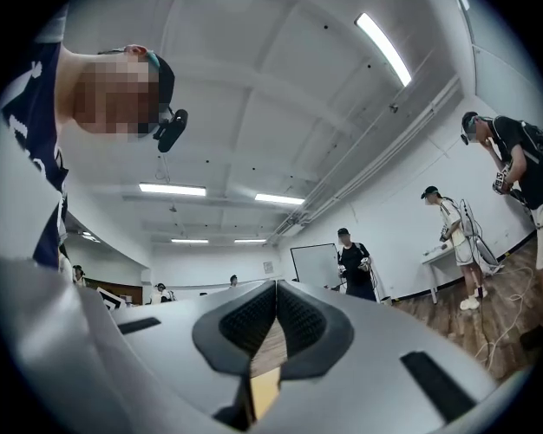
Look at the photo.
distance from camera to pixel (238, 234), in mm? About 5359 mm
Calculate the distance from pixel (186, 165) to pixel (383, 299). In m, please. About 5.350 m
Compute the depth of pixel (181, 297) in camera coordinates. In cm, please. About 427.6 cm
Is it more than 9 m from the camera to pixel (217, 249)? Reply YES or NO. NO
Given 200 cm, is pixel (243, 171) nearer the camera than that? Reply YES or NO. NO
